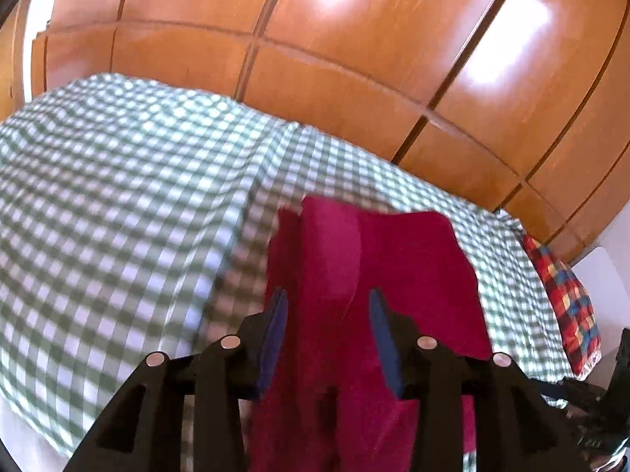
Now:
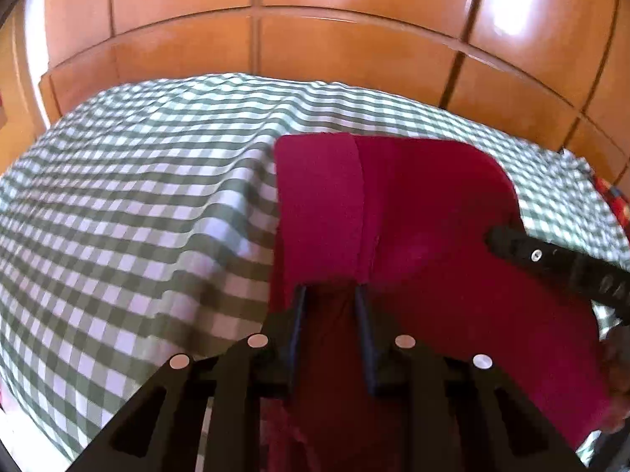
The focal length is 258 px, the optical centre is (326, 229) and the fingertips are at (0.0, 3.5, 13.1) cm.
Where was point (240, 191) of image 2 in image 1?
[231, 232]
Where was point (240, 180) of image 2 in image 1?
[231, 222]
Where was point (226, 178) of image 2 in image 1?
[217, 215]
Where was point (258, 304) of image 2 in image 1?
[239, 318]
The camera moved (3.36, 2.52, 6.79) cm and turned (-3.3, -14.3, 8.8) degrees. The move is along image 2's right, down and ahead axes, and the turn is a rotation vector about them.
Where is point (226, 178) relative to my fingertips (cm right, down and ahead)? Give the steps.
Match in image 1: (217, 215)
Lens distortion: small
With the camera's turn undone = (217, 215) rotated by (3.3, 14.3, -8.8) degrees = (285, 213)
Disparity in x = 285 - 226 = 59 px
Pixels from centre = 285 - 326 = -41 px
Depth = (focal length * move right - pixels from centre * move ahead) / disparity = (258 * 3.36 - (-41) * 6.79) / 59 = (866.88 - (-278.39)) / 59 = 1145.27 / 59 = 19.4 cm
Right of the camera ≈ -7.9 cm
Down from the camera ≈ -4.1 cm
Offset = (right, down, depth) - fingertips = (-7.9, -4.1, 19.4) - (0.0, 3.5, 13.1) = (-7.9, -7.6, 6.3) cm
Between the fingers? no
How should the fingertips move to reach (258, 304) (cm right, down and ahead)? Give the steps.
Match in image 1: (239, 318)
Lens distortion: small
With the camera's turn undone = (239, 318) rotated by (3.3, 14.3, -8.8) degrees = (320, 305)
Disparity in x = 320 - 258 = 62 px
Pixels from centre = 320 - 326 = -6 px
Depth = (focal length * move right - pixels from centre * move ahead) / disparity = (258 * 3.36 - (-6) * 6.79) / 62 = (866.88 - (-40.74)) / 62 = 907.62 / 62 = 14.6 cm
Right of the camera ≈ -4.0 cm
Down from the camera ≈ 4.5 cm
Offset = (right, down, depth) - fingertips = (-4.0, 4.5, 14.6) - (0.0, 3.5, 13.1) = (-4.0, 1.0, 1.5) cm
Between the fingers? maybe
